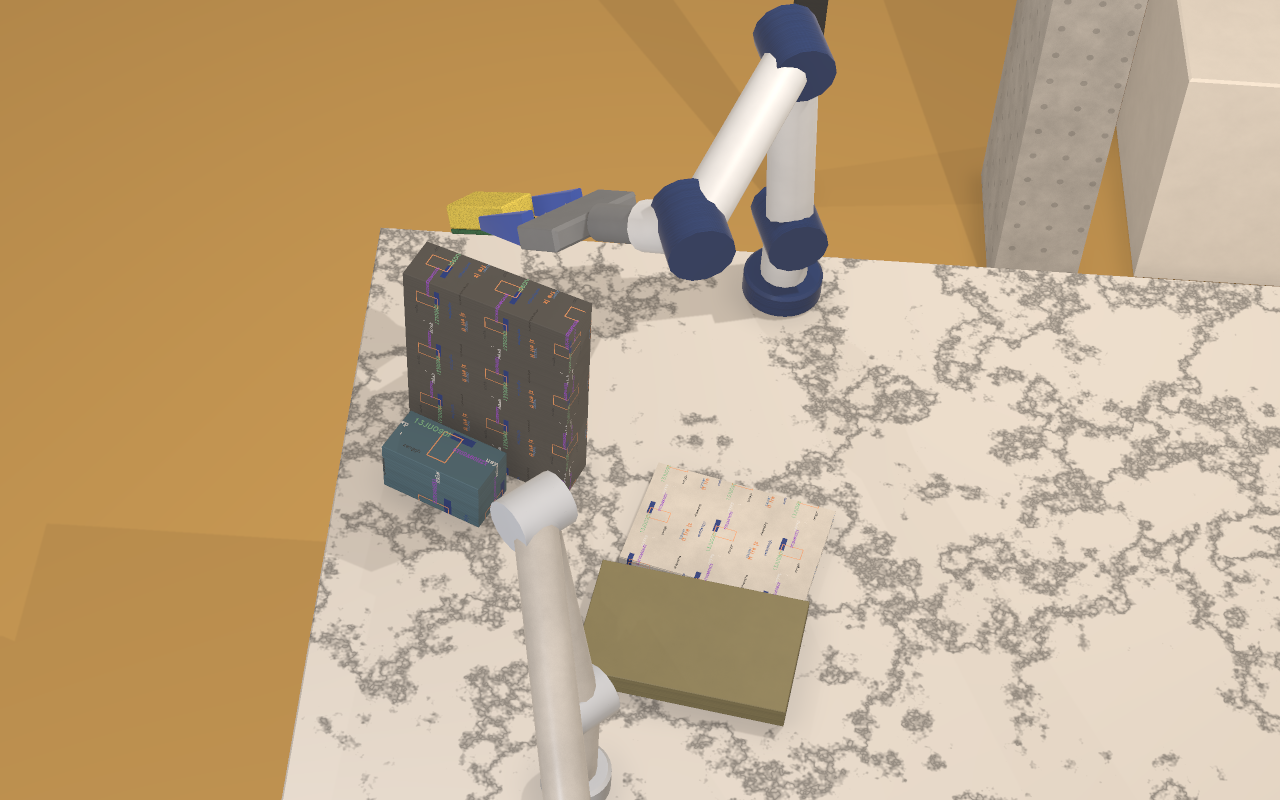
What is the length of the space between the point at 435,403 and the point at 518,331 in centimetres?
20.8

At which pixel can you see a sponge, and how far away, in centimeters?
(484, 206), 278.1 centimeters

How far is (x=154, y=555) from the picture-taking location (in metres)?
3.53

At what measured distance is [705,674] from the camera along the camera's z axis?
2.60 meters

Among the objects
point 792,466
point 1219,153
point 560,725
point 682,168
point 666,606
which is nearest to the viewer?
point 560,725

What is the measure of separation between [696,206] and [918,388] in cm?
48.5

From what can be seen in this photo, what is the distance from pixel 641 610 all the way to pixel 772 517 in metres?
0.21

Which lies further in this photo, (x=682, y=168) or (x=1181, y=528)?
(x=682, y=168)

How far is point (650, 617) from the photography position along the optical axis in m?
2.65

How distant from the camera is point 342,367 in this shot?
3788 millimetres

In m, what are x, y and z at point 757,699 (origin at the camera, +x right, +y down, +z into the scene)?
(0.127, 0.323, 2.585)

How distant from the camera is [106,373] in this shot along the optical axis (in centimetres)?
376.0

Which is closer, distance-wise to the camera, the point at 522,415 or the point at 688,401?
the point at 522,415

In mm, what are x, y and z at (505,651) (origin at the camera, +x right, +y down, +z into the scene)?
(-149, 278, 2647)

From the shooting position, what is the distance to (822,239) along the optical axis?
2.91 m

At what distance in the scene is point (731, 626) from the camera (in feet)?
8.68

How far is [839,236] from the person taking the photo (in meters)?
4.03

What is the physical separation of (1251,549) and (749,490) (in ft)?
1.93

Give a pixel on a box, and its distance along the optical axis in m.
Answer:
(499, 360), 2.662 m
